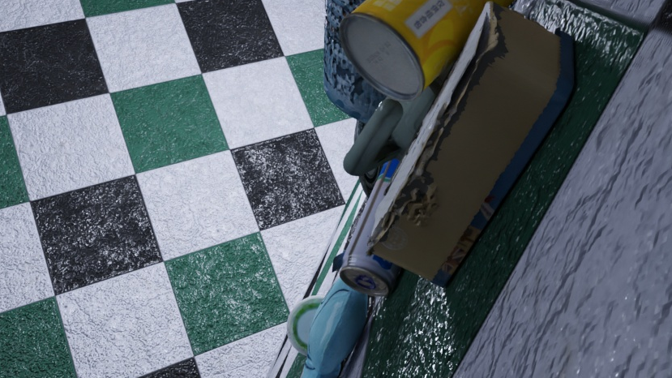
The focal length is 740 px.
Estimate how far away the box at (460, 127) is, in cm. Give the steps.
Endpoints: (541, 26), (406, 271)
Actual size: about 17.2 cm
Size in the image = sqrt((541 - 406)^2 + (271 - 26)^2) = 280 px
Depth = focal length * actual size / size in the image = 740 * 17.2 / 280 = 45.5 cm
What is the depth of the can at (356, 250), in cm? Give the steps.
Endpoints: (398, 160), (352, 289)
Actual size: about 13.1 cm
Size in the image = sqrt((398 - 352)^2 + (289 - 160)^2) = 137 px
Depth = focal length * actual size / size in the image = 740 * 13.1 / 137 = 70.8 cm
